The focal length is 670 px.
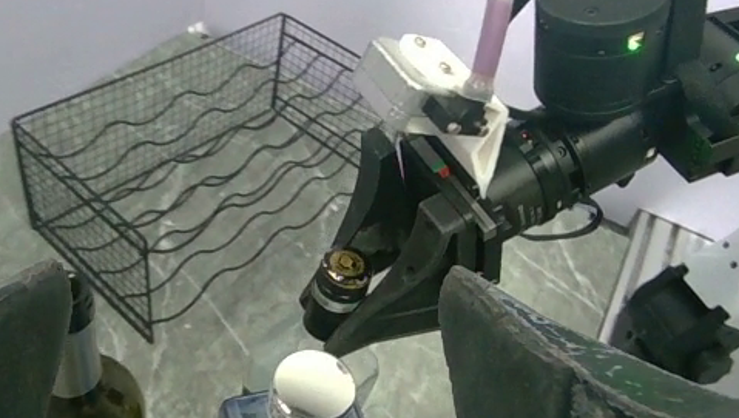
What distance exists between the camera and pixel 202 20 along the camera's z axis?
105.3 cm

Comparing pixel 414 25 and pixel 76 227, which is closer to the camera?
pixel 76 227

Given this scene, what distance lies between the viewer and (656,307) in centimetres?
61.3

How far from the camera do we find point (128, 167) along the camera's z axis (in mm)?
767

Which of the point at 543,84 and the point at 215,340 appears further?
the point at 215,340

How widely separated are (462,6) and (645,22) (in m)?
0.59

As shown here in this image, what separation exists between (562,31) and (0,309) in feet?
0.87

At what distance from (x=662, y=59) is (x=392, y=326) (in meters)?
0.19

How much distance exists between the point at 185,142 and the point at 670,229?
0.63 metres

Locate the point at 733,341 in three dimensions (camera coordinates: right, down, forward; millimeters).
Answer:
(291, 107, 581)

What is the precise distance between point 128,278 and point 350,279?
0.38 meters

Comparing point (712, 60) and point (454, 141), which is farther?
point (712, 60)

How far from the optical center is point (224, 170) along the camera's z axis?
0.80m

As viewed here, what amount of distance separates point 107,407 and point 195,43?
0.76m

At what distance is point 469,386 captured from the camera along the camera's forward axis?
0.431 ft

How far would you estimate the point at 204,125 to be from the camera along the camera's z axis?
85.5cm

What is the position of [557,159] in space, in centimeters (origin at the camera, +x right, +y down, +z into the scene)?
(9.2, -2.5, 34.9)

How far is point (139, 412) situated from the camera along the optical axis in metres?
0.37

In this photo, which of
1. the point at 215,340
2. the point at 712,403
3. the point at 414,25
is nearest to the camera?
the point at 712,403

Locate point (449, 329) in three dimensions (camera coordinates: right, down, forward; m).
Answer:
(0.016, 0.025, 0.145)

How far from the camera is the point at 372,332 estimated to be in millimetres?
370

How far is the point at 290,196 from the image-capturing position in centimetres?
79.4

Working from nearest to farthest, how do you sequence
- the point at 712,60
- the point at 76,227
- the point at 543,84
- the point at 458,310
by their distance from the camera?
the point at 458,310
the point at 543,84
the point at 712,60
the point at 76,227
